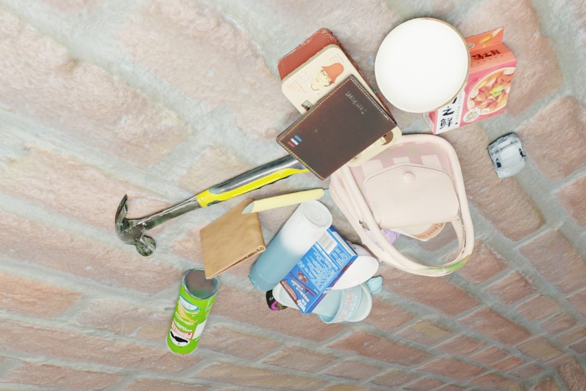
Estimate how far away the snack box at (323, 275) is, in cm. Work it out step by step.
Opposite edges: (346, 241), (293, 301)
Physical size parallel to the image plane ≈ 15.0 cm
Size in pixels = √((346 - 293)² + (301 - 241)²) = 80 px
Focal length ≈ 500 px
Distance = focal length × physical size / size in pixels = 500 × 15.0 / 80 = 93.8 cm
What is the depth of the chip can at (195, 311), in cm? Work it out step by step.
Opposite edges: (204, 270), (172, 352)
Physical size parallel to the image plane ≈ 17.6 cm
Size in pixels = √((204 - 172)² + (352 - 270)²) = 88 px
Distance = focal length × physical size / size in pixels = 500 × 17.6 / 88 = 100.0 cm
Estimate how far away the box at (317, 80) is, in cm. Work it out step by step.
Opposite edges: (295, 47), (375, 156)
Physical size parallel to the image plane ≈ 17.3 cm
Size in pixels = √((375 - 295)² + (156 - 47)²) = 135 px
Distance = focal length × physical size / size in pixels = 500 × 17.3 / 135 = 64.1 cm
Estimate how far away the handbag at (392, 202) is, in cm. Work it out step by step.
Opposite edges: (334, 201), (468, 201)
Physical size parallel to the image plane ≈ 19.9 cm
Size in pixels = 468 - 334 = 134 px
Distance = focal length × physical size / size in pixels = 500 × 19.9 / 134 = 74.3 cm
